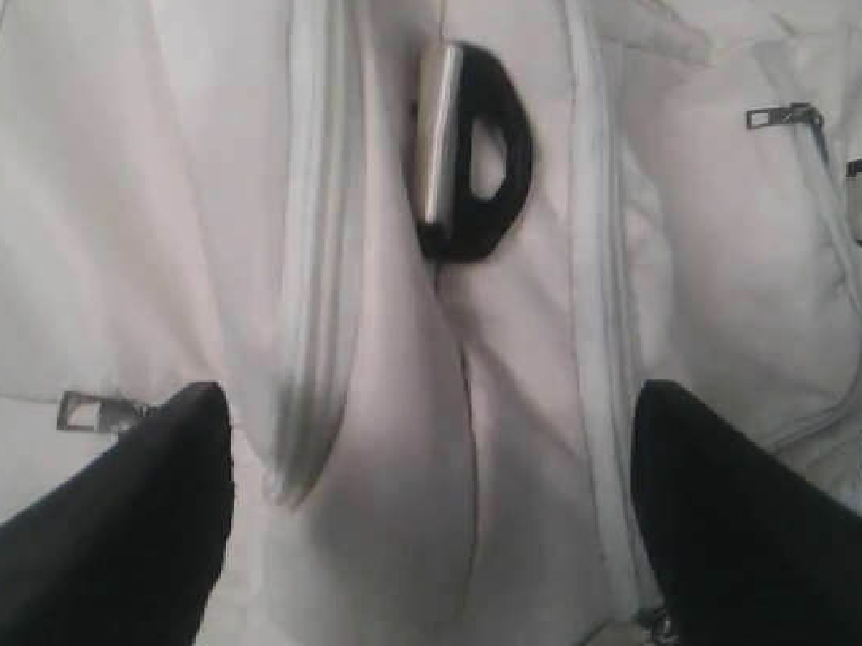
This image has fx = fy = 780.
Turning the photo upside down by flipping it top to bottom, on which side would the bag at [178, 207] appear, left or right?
left

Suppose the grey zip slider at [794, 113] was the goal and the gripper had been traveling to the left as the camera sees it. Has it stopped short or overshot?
overshot

